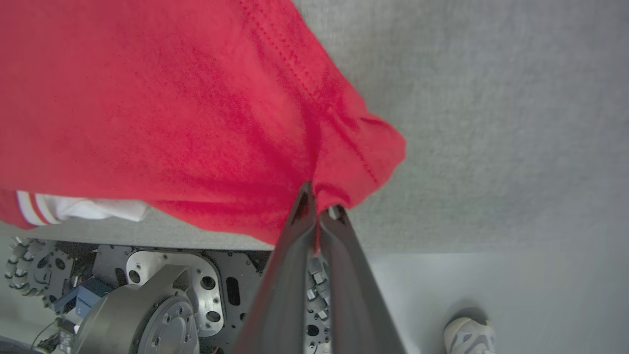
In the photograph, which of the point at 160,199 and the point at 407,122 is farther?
the point at 160,199

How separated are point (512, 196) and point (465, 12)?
0.270 ft

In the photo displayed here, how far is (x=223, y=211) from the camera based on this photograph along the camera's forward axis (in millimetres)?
144

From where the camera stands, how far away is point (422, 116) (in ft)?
0.339

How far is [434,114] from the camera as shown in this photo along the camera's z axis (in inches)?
4.00

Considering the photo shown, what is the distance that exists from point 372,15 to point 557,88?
8.0 cm

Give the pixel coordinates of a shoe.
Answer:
[469, 336]

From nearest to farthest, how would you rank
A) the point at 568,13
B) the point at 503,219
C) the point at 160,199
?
the point at 568,13 < the point at 503,219 < the point at 160,199

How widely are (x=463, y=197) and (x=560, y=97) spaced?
5.5cm

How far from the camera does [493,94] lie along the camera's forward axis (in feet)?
0.313

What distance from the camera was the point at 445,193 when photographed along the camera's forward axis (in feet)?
0.372

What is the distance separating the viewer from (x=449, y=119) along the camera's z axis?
0.331ft

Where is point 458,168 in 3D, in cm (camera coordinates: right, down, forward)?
(6.6, -0.3, 10.8)

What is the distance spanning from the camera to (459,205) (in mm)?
114

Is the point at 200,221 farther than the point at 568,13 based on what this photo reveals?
Yes

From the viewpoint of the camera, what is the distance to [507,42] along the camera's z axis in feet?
0.289

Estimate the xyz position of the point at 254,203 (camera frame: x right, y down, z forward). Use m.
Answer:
(-0.034, 0.016, 0.138)
